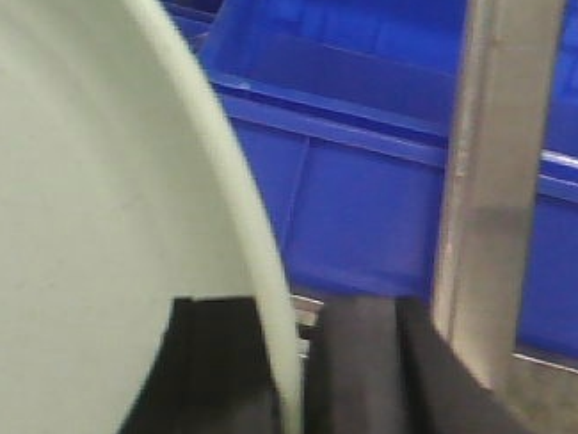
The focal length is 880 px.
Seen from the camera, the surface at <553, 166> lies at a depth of 28 inches.
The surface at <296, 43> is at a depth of 41 inches.
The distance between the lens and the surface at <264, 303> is 4 inches.
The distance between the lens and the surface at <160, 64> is 5 inches.
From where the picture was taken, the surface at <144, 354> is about 6 inches away.
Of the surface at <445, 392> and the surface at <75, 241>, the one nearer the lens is the surface at <445, 392>.
